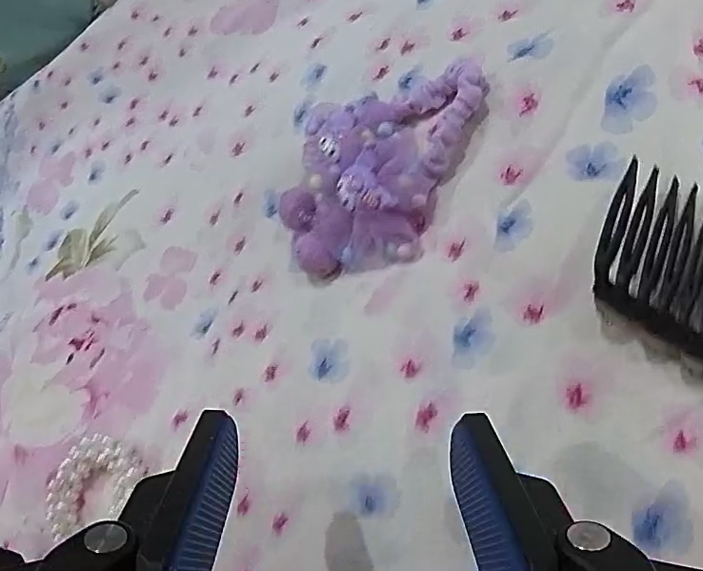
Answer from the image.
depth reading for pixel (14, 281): 13.6 inches
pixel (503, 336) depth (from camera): 6.2 inches
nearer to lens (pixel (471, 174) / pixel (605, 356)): pixel (605, 356)
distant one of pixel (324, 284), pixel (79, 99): pixel (79, 99)
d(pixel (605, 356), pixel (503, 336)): 1.2 inches
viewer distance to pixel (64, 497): 9.4 inches
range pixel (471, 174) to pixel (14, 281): 12.1 inches
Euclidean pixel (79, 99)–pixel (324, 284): 10.4 inches
